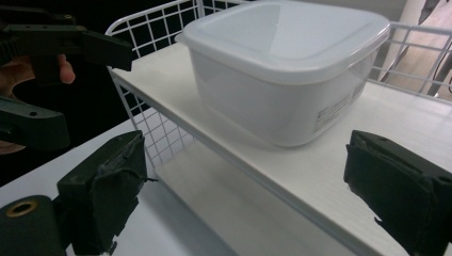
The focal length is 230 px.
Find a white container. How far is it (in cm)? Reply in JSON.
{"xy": [283, 53], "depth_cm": 13.7}
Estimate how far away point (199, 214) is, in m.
0.331
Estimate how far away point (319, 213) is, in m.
0.125
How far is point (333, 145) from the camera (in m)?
0.159
